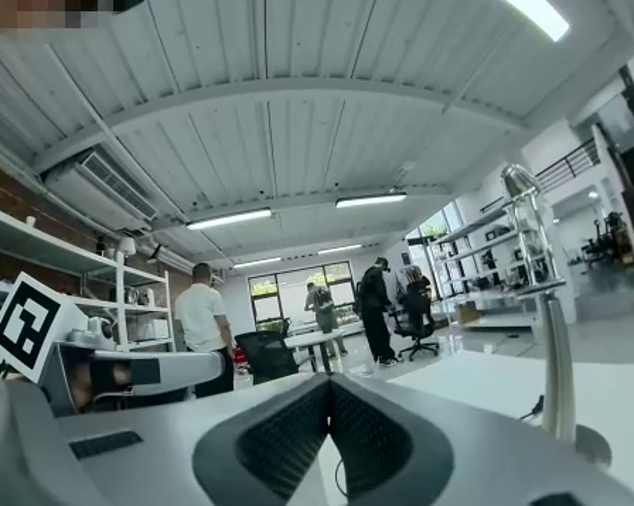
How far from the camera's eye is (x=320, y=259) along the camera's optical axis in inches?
199.68

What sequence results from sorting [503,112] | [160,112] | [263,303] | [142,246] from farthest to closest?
1. [263,303]
2. [142,246]
3. [503,112]
4. [160,112]

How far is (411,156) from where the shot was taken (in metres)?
2.77

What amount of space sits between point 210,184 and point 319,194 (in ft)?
5.29

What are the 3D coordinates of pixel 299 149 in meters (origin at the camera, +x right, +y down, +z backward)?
(-0.214, -1.219, -2.407)

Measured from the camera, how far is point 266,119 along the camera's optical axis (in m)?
1.93

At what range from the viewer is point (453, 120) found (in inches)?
83.08

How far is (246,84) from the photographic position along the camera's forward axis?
1.46 metres

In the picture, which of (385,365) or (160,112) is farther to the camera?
(385,365)

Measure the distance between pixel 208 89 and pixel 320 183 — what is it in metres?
1.99

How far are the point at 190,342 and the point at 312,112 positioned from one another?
2.46 meters

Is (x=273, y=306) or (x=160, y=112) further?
(x=273, y=306)

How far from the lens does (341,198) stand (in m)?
3.07

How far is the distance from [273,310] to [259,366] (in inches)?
127.64

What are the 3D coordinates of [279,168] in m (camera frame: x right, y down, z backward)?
(-0.486, -1.087, -2.686)

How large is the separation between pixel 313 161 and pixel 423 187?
2220 millimetres

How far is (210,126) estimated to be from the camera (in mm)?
1847

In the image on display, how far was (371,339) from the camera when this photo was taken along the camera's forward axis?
278.8cm

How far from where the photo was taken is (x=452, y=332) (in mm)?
3269

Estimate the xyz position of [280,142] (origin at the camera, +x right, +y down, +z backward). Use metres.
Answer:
(-0.406, -1.234, -2.257)

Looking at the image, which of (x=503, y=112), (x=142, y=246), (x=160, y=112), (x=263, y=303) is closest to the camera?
(x=160, y=112)

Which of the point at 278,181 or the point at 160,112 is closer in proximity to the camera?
the point at 160,112

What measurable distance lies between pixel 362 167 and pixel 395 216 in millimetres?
2243
